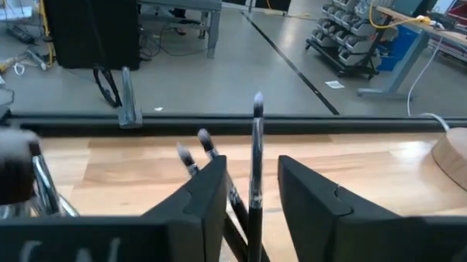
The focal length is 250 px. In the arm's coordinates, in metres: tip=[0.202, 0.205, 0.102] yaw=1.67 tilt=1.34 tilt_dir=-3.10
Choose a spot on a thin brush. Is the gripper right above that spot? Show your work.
Thin brush: at (236, 243)
Where the gripper would land: (252, 172)
Offset right in the image ≈ 0.001 m
Offset up in the image ≈ -0.011 m
Image right, in the arm's axes = (cos(yaw), sin(yaw)) = (cos(1.67), sin(1.67)) = (-0.099, 0.995)
Image up, in the arm's axes = (-sin(yaw), cos(yaw)) = (-0.995, -0.099)
Move = offset right × image right + offset up × image up = 0.001 × (-0.099, 0.995) + (-0.011) × (-0.995, -0.099) = (0.011, 0.002) m
Goal = tip + move = (0.202, 0.205) + (0.011, 0.002) = (0.213, 0.207) m
Distance to move = √(0.011² + 0.002²) = 0.011 m
Lined up (within 0.02 m)? 0.011 < 0.02, so yes
